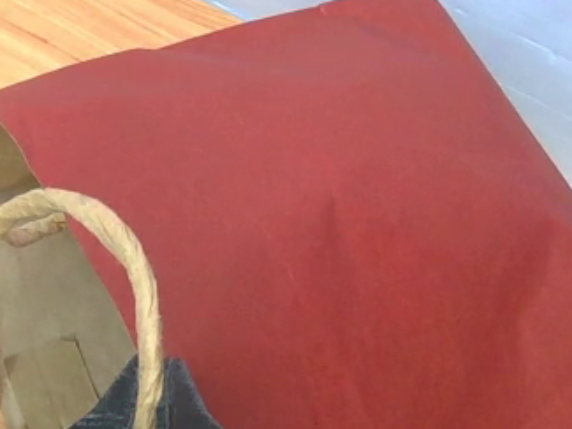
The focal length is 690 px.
How far into the scene is the spot at pixel x=222, y=108, counting from the camera?
[A] 44 cm
[B] 13 cm
[C] 24 cm
-> [C] 24 cm
Quick one: depth of the spot at pixel x=185, y=36?
[A] 86 cm
[B] 266 cm
[C] 151 cm
[D] 48 cm
-> [D] 48 cm
Check whether the distance from the camera to the spot at pixel x=544, y=405 exceeds 12 cm.
[A] No
[B] Yes
-> [B] Yes
